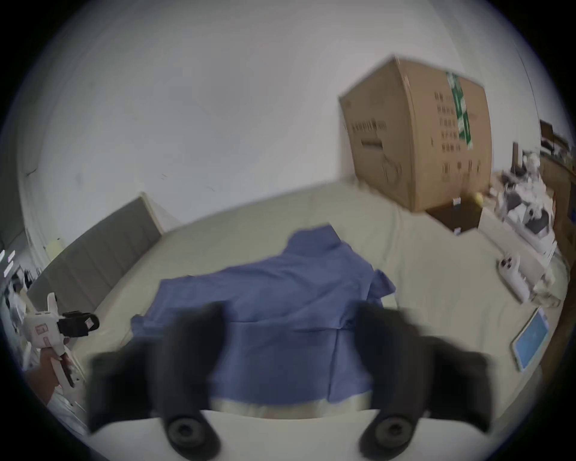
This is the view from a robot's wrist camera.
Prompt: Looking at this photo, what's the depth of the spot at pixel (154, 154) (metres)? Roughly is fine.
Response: It's 0.90 m away.

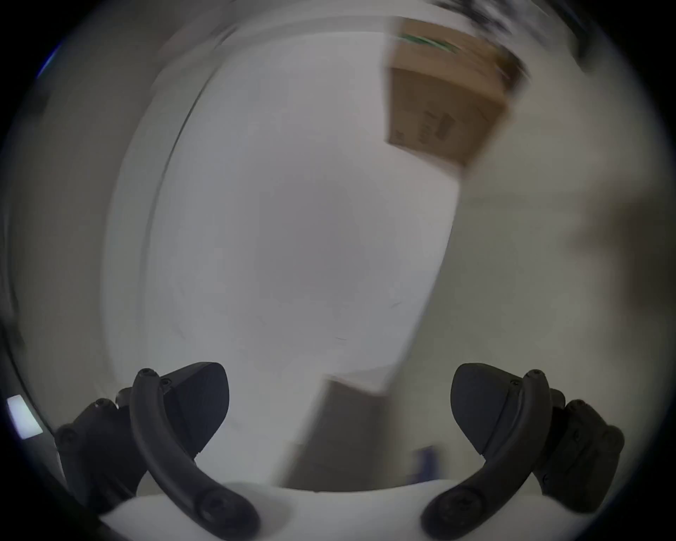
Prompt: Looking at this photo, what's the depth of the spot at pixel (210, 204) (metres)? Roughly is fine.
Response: It's 1.33 m away.

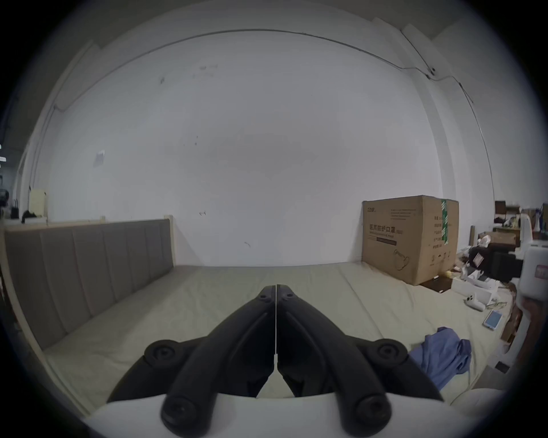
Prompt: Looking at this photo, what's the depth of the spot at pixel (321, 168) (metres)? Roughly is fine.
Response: It's 1.19 m away.

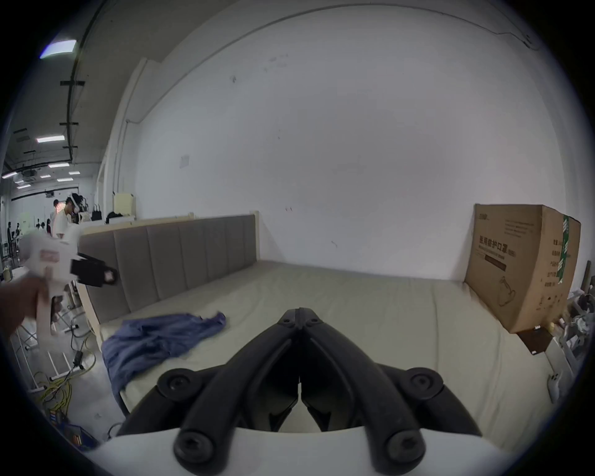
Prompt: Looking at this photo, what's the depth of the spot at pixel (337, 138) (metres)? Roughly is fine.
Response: It's 1.01 m away.

